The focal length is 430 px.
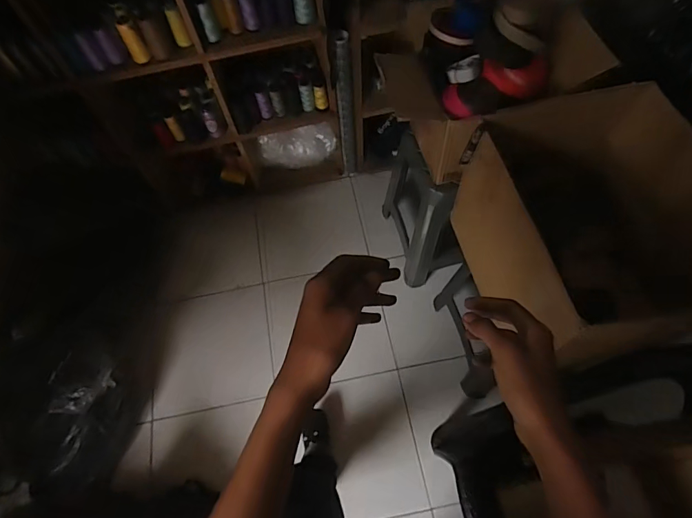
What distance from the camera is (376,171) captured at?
6.322ft

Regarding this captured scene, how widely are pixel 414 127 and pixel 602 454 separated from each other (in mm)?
915

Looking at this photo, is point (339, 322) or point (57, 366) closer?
point (339, 322)

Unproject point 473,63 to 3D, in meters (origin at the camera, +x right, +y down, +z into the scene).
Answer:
(0.272, -0.417, 0.907)

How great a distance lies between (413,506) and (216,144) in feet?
4.219

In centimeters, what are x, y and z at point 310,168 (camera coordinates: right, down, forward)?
(-13.6, -34.8, 163.7)

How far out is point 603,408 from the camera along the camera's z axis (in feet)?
3.137

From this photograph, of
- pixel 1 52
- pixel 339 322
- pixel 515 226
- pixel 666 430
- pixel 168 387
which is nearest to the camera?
pixel 339 322

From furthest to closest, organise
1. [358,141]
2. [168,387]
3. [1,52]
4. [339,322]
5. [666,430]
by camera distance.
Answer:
1. [358,141]
2. [168,387]
3. [1,52]
4. [666,430]
5. [339,322]

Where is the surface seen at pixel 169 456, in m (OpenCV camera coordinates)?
(-0.547, 0.611, 1.321)

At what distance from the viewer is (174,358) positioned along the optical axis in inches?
56.09

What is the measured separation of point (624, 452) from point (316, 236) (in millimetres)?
1176

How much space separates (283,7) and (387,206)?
705 millimetres

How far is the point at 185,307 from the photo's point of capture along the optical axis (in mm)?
1470

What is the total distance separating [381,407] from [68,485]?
88.9 centimetres

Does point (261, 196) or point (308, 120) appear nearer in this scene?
point (308, 120)

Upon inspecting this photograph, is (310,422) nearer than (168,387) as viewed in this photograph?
Yes

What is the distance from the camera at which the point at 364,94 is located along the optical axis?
4.528 ft

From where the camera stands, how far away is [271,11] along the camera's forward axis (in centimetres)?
112.0

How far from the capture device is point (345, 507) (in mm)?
1215

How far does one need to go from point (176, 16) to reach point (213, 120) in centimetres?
31.6

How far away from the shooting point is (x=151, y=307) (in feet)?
4.534

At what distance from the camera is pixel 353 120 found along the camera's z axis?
147.9 cm
